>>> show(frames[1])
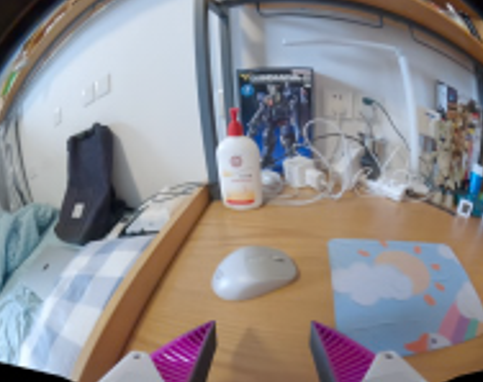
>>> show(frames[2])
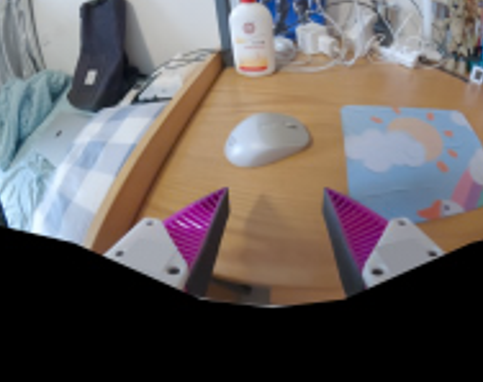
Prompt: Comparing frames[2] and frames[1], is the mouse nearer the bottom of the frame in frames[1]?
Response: Yes.

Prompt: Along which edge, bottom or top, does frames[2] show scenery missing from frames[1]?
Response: Bottom.

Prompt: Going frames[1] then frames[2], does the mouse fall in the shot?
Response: No.

